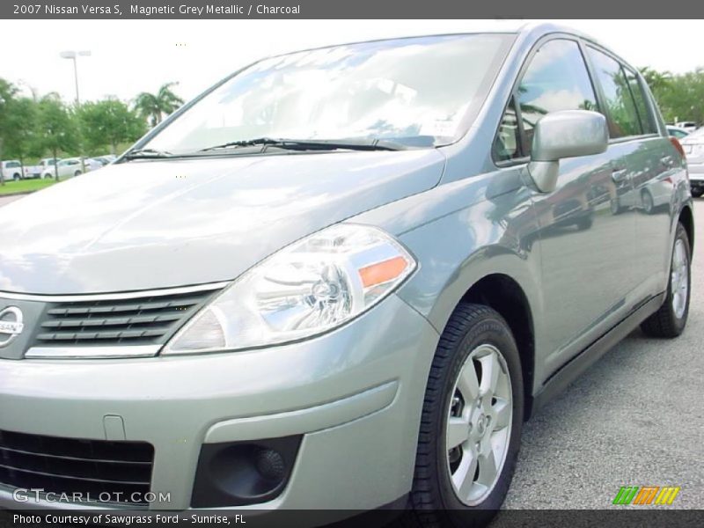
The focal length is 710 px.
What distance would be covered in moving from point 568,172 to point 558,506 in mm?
1267

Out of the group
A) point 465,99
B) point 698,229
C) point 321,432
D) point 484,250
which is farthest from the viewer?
point 698,229

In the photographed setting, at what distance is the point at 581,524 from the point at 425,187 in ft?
3.96

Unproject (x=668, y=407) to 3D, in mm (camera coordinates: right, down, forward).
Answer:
(1478, 668, 3311)

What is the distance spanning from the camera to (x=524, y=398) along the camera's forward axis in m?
2.59

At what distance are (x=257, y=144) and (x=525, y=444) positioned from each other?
5.37 feet

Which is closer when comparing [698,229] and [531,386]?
[531,386]

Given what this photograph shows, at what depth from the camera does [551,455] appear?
283cm

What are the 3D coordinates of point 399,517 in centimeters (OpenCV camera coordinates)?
(13, 71, 197)

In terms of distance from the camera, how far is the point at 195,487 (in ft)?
5.54

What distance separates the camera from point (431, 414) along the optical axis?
6.26 feet

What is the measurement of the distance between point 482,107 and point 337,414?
1.32m

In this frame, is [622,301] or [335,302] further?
[622,301]

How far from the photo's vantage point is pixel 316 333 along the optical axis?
1706 mm

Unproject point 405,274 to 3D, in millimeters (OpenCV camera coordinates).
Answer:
(140, 27, 1865)

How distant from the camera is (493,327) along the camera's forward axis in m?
2.22

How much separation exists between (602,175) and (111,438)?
2341 millimetres

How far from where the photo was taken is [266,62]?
11.2 feet

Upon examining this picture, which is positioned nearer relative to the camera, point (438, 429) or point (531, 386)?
point (438, 429)

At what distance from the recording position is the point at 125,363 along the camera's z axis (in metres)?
1.70

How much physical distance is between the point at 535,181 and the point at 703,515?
1.25m

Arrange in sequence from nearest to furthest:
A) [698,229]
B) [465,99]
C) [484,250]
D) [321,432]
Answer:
[321,432]
[484,250]
[465,99]
[698,229]

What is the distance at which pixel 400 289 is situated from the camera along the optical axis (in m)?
1.84
